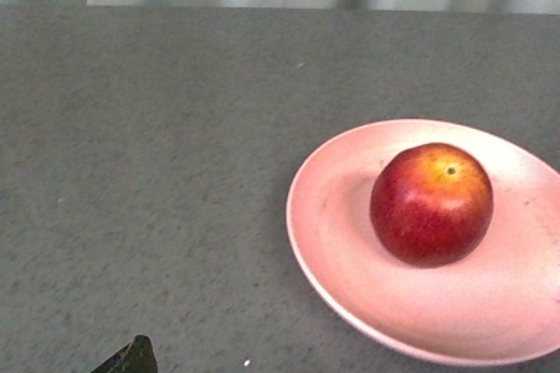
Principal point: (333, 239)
camera frame (x right, y down, z forward): where is the apple relative to the fingertip point, in centimetres?
5.2, -4.8, 25.3
